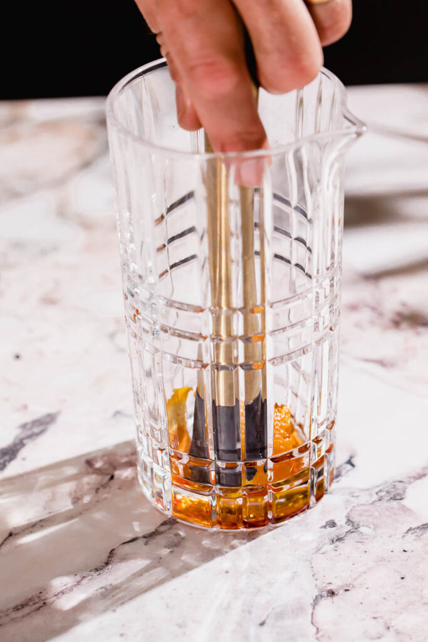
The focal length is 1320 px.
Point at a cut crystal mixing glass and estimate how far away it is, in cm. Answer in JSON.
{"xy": [267, 308], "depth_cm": 48.1}
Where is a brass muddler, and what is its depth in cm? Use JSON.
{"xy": [224, 328], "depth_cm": 48.3}
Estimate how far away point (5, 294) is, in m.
0.662
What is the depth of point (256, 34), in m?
0.438
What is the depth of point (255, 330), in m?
0.485
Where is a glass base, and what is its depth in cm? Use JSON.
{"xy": [245, 499], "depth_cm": 51.5}
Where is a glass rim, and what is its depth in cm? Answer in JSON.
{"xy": [207, 156], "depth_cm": 44.4}
